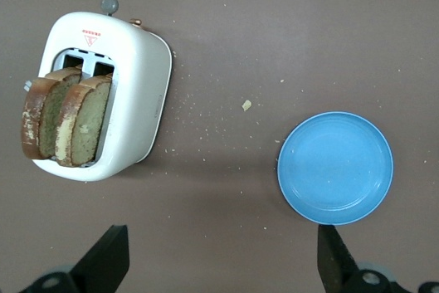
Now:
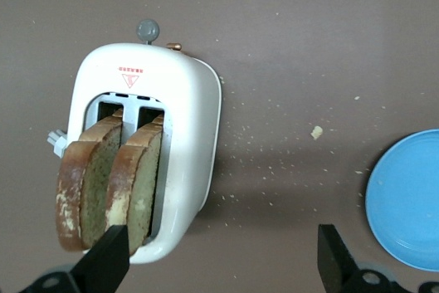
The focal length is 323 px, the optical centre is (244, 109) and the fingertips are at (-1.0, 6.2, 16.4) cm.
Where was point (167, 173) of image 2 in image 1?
[111, 113]
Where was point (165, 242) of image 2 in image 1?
[105, 166]
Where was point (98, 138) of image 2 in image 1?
[59, 78]
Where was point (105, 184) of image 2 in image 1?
[59, 110]
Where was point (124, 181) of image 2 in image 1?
[72, 107]
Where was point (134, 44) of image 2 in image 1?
[96, 14]
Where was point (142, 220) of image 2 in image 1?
[87, 144]
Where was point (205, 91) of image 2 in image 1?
[150, 57]
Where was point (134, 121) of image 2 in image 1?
[90, 72]
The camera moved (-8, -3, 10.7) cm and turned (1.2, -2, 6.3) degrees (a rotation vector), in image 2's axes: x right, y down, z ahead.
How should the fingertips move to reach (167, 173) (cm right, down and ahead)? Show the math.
In image 1: (111, 113)
Lens distortion: small
With the camera's turn undone = (111, 113) rotated by (-1.2, 2, -6.3) degrees = (125, 133)
Shift in x = 125 - 167 = -42 px
Pixels from centre = 125 - 244 = -119 px
Depth = (focal length × move right - pixels from centre × move ahead) / shift = (323 × (-8) - (-119) × 10.7) / (-42) = (-2584 - (-1273.3)) / (-42) = -1310.7 / (-42) = 31.2 cm
Right of the camera = (x - centre x) × depth / focal length = (167 - 244) × 31.2 / 323 = -7.4 cm
Down from the camera = (y - centre y) × depth / focal length = (173 - 109) × 31.2 / 323 = 6.2 cm
Offset = (right, down, depth) - fingertips = (-7.4, 6.2, 31.2) - (-1.0, 6.2, 16.4) = (-6.4, 0.0, 14.8) cm
Between the fingers? no
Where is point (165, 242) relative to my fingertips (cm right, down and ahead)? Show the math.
In image 1: (105, 166)
Lens distortion: small
With the camera's turn undone = (105, 166) rotated by (-1.2, 2, -6.3) degrees = (125, 186)
Shift in y = 186 - 242 = -56 px
Pixels from centre = 186 - 109 = 77 px
Depth = (focal length × move down - pixels from centre × move ahead) / shift = (323 × (-3) - 77 × 10.7) / (-56) = (-969 - 823.9) / (-56) = -1792.9 / (-56) = 32.0 cm
Right of the camera = (x - centre x) × depth / focal length = (165 - 244) × 32.0 / 323 = -7.8 cm
Down from the camera = (y - centre y) × depth / focal length = (242 - 109) × 32.0 / 323 = 13.2 cm
Offset = (right, down, depth) - fingertips = (-7.8, 13.2, 32.0) - (-1.0, 6.2, 16.4) = (-6.8, 7.0, 15.6) cm
Between the fingers? no
